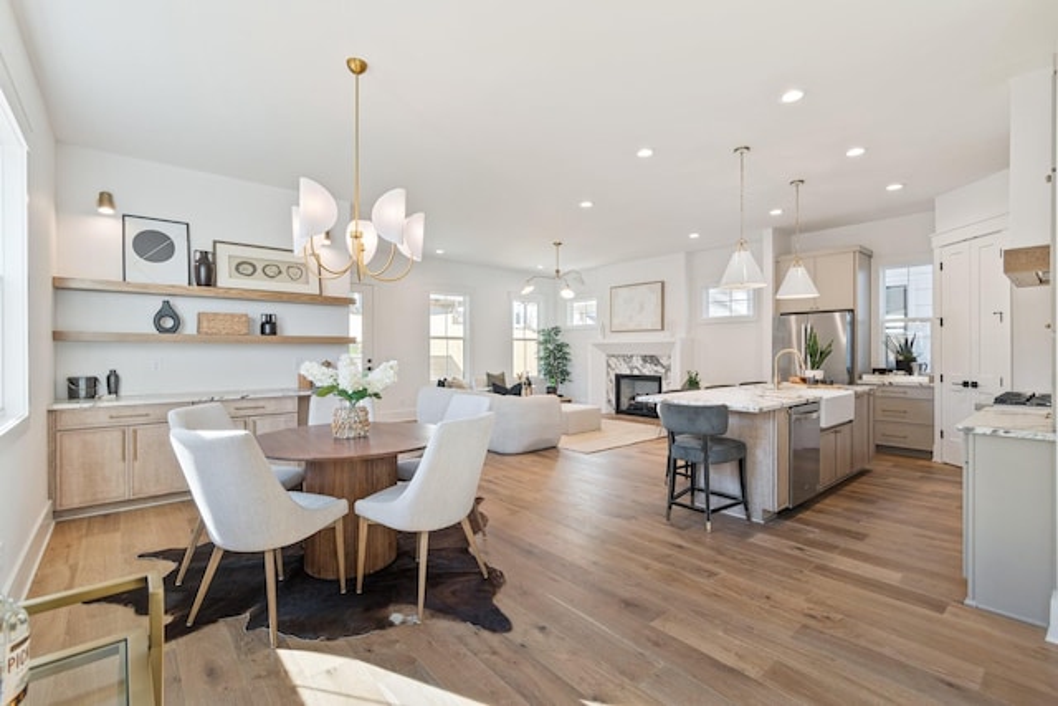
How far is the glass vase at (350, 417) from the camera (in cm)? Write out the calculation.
Edge pixels: (331, 422), (370, 423)
Real size ≈ 23.1 cm
Size in the image = √((370 - 331)² + (423 - 422)²) = 39 px
Focal length ≈ 480 px
Distance from the camera = focal length × real size / size in the image = 480 × 23.1 / 39 = 284.3 cm
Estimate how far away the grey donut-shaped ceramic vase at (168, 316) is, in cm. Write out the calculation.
Edge pixels: (166, 299), (166, 334)
Real size ≈ 30.5 cm
Size in the image = 334 - 299 = 35 px
Distance from the camera = focal length × real size / size in the image = 480 × 30.5 / 35 = 418.3 cm
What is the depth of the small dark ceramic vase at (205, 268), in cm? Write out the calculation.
Edge pixels: (204, 249), (204, 286)
Real size ≈ 33.2 cm
Size in the image = 286 - 249 = 37 px
Distance from the camera = focal length × real size / size in the image = 480 × 33.2 / 37 = 430.7 cm
